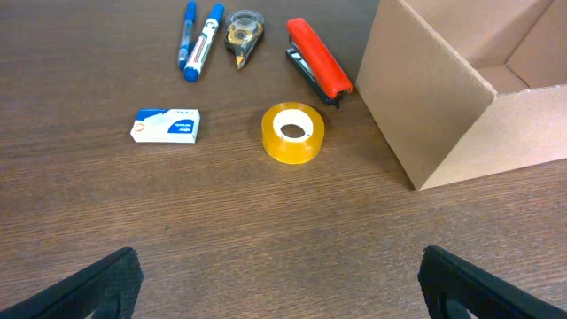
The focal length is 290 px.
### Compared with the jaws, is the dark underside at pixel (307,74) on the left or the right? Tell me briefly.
Right, no doubt.

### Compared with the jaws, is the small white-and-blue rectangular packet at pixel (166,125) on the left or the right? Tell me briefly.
Left, no doubt.

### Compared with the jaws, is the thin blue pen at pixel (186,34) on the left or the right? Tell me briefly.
Left, no doubt.

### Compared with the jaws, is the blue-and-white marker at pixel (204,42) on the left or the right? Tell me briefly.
Left, no doubt.

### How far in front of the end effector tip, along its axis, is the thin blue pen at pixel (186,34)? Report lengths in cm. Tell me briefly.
About 29.0 centimetres.

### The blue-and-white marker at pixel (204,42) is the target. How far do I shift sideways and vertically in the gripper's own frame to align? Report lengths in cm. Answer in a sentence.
It's 8.7 centimetres to the left and 4.9 centimetres up.

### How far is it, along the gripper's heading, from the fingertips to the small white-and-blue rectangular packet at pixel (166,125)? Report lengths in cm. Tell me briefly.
16.0 centimetres from the fingertips.

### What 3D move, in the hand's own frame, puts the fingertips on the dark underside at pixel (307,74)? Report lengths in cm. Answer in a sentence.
Using the gripper's own axes, the move from the fingertips to the dark underside at pixel (307,74) is 2.4 centimetres to the right, 2.1 centimetres up and 23.4 centimetres forward.

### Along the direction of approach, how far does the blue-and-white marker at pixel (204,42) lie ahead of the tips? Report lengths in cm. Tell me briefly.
26.6 centimetres more.

